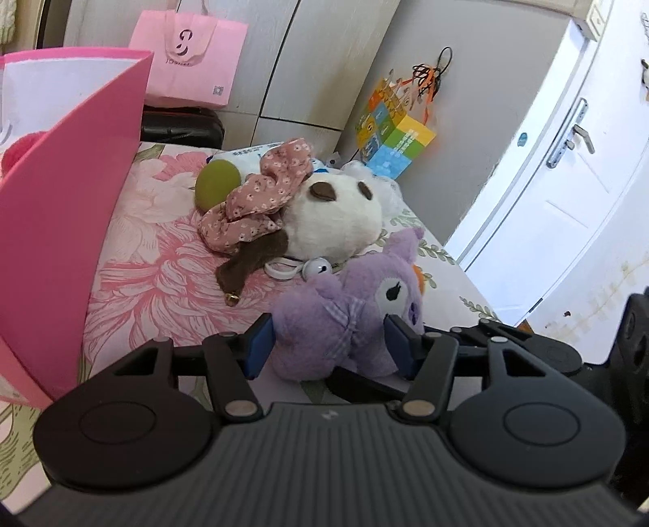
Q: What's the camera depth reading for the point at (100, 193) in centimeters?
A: 14.8 cm
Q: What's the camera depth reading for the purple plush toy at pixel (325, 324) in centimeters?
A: 14.4 cm
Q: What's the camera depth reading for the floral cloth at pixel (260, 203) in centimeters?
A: 18.9 cm
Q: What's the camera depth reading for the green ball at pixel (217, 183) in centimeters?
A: 22.9 cm
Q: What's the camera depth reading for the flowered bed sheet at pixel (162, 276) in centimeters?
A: 17.5 cm
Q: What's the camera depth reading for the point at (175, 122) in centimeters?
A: 65.0 cm
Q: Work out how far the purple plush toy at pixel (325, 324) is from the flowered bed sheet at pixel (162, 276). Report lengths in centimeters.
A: 11.1 cm
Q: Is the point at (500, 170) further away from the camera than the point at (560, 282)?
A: no
